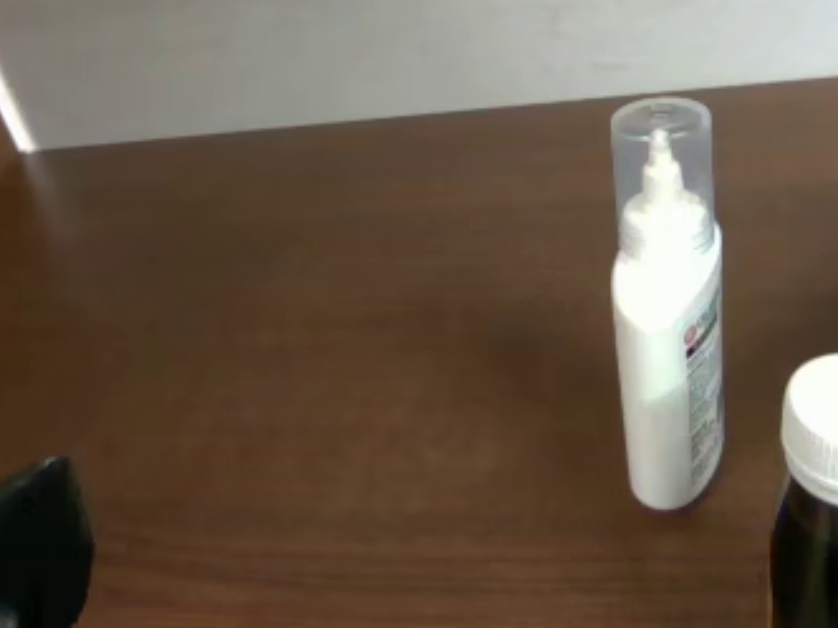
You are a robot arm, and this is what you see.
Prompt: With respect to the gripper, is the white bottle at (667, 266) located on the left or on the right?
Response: right

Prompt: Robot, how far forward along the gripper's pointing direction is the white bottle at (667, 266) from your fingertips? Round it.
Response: 14 cm

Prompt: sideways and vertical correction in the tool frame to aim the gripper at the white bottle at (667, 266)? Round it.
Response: 5 cm right, then 5 cm down

